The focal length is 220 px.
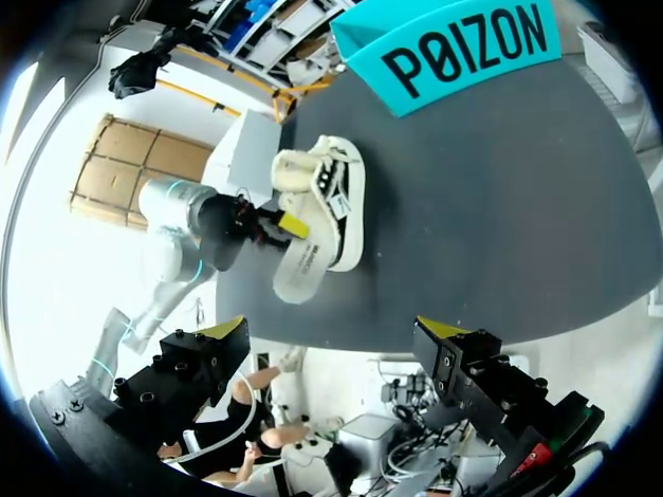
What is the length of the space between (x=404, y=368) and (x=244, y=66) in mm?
2753

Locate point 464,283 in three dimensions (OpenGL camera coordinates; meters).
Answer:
(0.163, -0.044, -0.238)

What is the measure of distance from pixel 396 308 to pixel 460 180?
0.653ft

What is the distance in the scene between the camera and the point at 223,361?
0.261ft

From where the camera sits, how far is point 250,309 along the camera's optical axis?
57.7 cm

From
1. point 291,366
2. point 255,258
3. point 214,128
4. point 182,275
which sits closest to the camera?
point 182,275

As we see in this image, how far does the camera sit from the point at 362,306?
1.105ft

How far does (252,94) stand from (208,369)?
2457 mm

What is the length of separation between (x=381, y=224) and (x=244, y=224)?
0.205m

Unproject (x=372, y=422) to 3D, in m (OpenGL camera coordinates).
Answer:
(0.194, -0.826, -0.813)

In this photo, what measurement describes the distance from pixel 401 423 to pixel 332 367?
1.917ft

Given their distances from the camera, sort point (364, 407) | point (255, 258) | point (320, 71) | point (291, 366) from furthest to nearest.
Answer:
point (320, 71) → point (291, 366) → point (364, 407) → point (255, 258)

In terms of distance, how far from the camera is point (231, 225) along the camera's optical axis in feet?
0.984

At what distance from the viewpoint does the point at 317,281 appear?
1.013 feet

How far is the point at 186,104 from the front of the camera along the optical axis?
1.444 m

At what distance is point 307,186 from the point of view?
1.234 ft

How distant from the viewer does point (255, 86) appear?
1798 mm

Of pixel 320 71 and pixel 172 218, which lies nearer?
pixel 172 218

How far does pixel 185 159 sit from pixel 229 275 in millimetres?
1279

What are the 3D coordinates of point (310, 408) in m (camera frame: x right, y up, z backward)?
(-0.152, -1.154, -1.310)

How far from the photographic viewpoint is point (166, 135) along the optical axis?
1.255 m

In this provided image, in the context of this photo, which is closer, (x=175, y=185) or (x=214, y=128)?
(x=175, y=185)

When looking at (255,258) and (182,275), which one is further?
(255,258)
